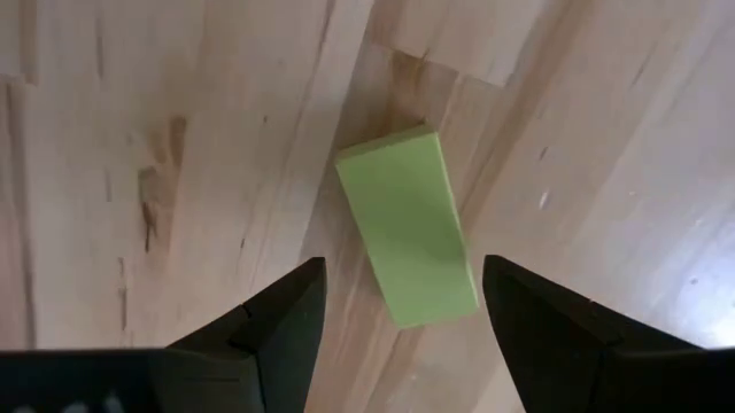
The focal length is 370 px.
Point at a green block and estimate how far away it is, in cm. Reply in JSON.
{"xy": [392, 170], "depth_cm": 10.4}
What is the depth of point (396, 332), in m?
0.142
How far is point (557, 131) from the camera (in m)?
0.115
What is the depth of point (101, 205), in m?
0.124
